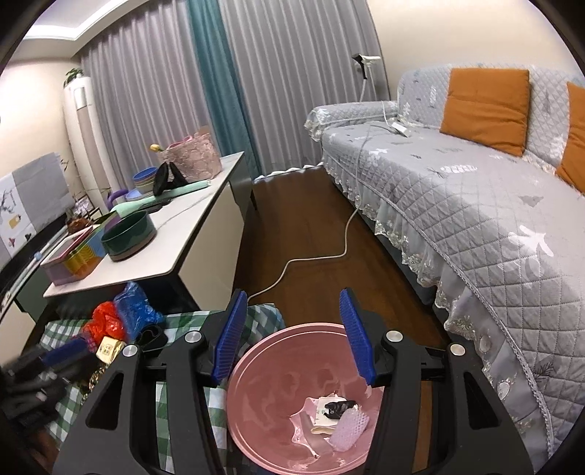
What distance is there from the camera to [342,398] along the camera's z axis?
0.43m

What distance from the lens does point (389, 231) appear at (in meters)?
0.68

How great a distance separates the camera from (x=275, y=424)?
34.3 cm

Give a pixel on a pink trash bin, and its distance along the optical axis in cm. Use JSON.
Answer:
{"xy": [255, 402], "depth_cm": 31.3}

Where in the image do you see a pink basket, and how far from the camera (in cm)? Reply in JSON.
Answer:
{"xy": [192, 155], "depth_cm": 75.4}

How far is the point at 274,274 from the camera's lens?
0.91 m

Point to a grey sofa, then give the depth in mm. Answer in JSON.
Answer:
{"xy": [456, 204], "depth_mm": 340}

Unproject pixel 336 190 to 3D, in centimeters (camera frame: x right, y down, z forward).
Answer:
(31.1, -35.0, 153.2)

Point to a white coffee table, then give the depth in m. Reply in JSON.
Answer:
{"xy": [205, 219], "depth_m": 0.516}

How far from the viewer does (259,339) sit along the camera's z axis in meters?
0.39

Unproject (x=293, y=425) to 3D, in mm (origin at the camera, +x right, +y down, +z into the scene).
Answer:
(3, 435, 395)

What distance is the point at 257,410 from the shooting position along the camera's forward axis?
0.31 m

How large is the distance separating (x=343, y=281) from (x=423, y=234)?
14.82 inches

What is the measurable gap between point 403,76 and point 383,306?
5.302 ft

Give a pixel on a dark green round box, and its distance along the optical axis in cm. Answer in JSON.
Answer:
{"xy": [128, 234], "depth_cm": 38.3}

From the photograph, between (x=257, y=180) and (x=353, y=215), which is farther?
(x=257, y=180)

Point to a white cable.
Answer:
[315, 258]

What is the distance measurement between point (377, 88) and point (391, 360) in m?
2.29

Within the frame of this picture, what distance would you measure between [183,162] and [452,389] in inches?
36.15

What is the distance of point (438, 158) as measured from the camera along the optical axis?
0.52 meters

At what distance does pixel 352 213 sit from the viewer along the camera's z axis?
1196 mm

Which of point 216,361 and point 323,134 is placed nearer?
point 216,361

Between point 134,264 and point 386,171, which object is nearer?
point 134,264
